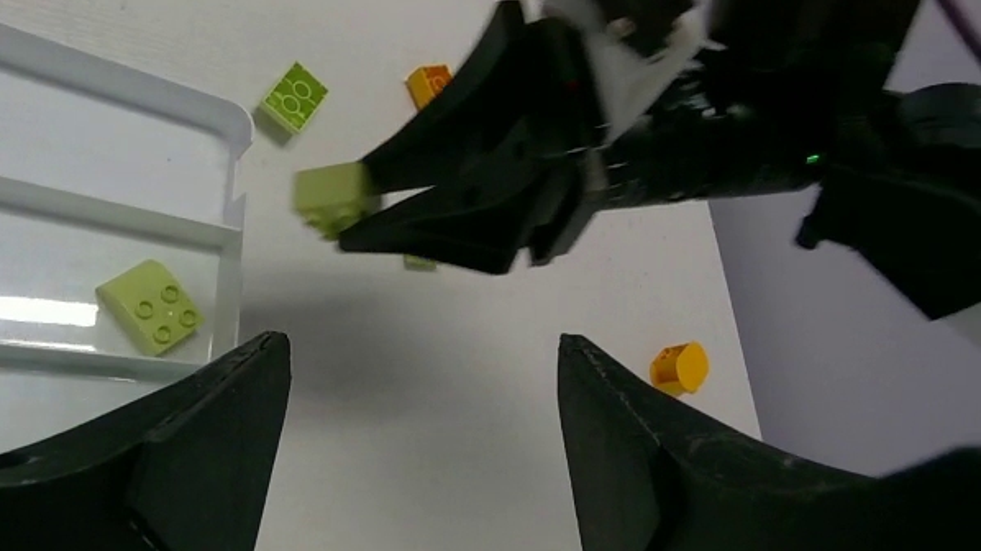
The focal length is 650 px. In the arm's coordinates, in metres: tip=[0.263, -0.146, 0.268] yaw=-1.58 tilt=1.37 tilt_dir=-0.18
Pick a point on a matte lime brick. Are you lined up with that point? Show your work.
Matte lime brick: at (333, 195)
Where the gripper would land if it went straight down: (114, 461)
Error right in the image ≈ 0.029 m
Error up in the image ≈ 0.099 m
Image right, in the arm's axes = (cos(yaw), sin(yaw)) = (cos(-1.58), sin(-1.58)) = (-0.009, -1.000)
Image up, in the arm's axes = (-sin(yaw), cos(yaw)) = (1.000, -0.009)
Move = error right * image right + error up * image up = 0.029 * (-0.009, -1.000) + 0.099 * (1.000, -0.009) = (0.099, -0.030) m
New position = tip + move = (0.263, -0.146) + (0.099, -0.030) = (0.362, -0.176) m
Distance to move = sqrt(0.099^2 + (-0.030)^2) = 0.103 m
Lined up (within 0.02 m)? 0.103 >= 0.02, so no
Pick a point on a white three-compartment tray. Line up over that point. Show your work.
White three-compartment tray: at (82, 166)
Where the gripper would land if it went straight down: (114, 461)
Error right in the image ≈ -0.050 m
Error up in the image ≈ 0.155 m
Image right, in the arm's axes = (cos(yaw), sin(yaw)) = (cos(-1.58), sin(-1.58)) = (-0.009, -1.000)
Image up, in the arm's axes = (-sin(yaw), cos(yaw)) = (1.000, -0.009)
Move = error right * image right + error up * image up = -0.050 * (-0.009, -1.000) + 0.155 * (1.000, -0.009) = (0.155, 0.049) m
New position = tip + move = (0.263, -0.146) + (0.155, 0.049) = (0.418, -0.097) m
Distance to move = sqrt(0.155^2 + 0.049^2) = 0.163 m
Already lined up (within 0.02 m)? 0.163 >= 0.02, so no
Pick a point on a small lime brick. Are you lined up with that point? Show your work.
Small lime brick: at (148, 300)
Where the gripper would land if it went straight down: (114, 461)
Error right in the image ≈ -0.006 m (as if seen from straight overhead; perspective puts the point's pixel right of the landing spot)
Error up in the image ≈ 0.079 m
Image right, in the arm's axes = (cos(yaw), sin(yaw)) = (cos(-1.58), sin(-1.58)) = (-0.009, -1.000)
Image up, in the arm's axes = (-sin(yaw), cos(yaw)) = (1.000, -0.009)
Move = error right * image right + error up * image up = -0.006 * (-0.009, -1.000) + 0.079 * (1.000, -0.009) = (0.079, 0.005) m
New position = tip + move = (0.263, -0.146) + (0.079, 0.005) = (0.342, -0.141) m
Distance to move = sqrt(0.079^2 + 0.005^2) = 0.079 m
Lined up (within 0.02 m)? 0.079 >= 0.02, so no
